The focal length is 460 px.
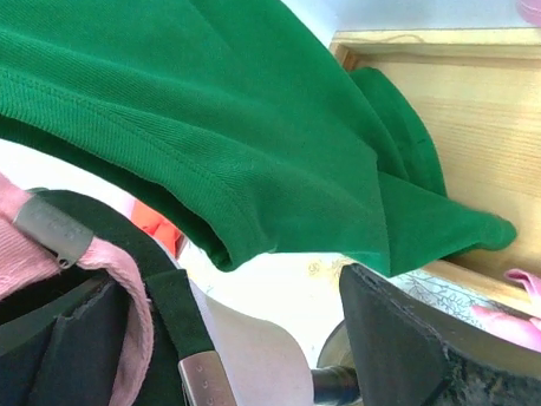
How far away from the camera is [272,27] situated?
0.388 meters

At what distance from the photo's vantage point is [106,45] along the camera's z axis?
218 millimetres

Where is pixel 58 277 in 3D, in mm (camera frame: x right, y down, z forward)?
(-60, 21, 126)

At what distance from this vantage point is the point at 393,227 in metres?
0.426

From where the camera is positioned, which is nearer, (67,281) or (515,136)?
(67,281)

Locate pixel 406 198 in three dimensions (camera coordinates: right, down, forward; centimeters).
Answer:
(13.2, -0.4, 45.8)

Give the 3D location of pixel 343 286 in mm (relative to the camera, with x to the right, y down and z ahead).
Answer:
(23, 26, 149)

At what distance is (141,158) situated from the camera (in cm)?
18.4

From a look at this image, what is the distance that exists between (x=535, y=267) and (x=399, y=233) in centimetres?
11.8

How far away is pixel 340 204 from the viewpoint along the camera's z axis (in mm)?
275

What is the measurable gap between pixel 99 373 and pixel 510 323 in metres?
0.372

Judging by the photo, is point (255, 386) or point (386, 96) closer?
point (255, 386)

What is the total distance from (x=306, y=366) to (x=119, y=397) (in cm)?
18.9

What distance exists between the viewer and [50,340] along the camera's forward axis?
0.276 feet

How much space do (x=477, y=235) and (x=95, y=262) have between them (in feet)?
1.215

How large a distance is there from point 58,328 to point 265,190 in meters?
0.146

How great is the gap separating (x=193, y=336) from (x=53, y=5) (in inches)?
6.22

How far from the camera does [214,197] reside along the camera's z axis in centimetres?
20.1

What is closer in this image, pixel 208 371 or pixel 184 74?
pixel 208 371

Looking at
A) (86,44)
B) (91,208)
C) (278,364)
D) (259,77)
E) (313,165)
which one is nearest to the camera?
(91,208)

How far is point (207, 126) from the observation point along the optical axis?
238 millimetres

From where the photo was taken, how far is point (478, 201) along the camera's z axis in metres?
0.459

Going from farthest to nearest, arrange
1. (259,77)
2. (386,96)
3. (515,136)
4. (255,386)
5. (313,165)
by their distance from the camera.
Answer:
(386,96), (515,136), (259,77), (313,165), (255,386)
